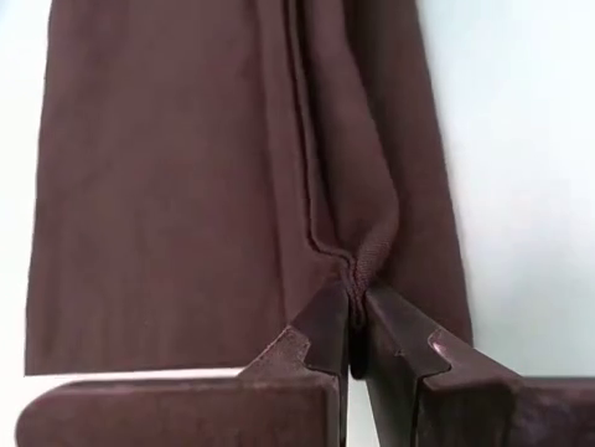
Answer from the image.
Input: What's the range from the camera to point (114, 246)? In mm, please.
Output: 160 millimetres
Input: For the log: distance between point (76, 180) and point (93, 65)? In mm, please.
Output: 52 millimetres
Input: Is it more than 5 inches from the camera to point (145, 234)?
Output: Yes
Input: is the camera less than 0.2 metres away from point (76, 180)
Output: Yes
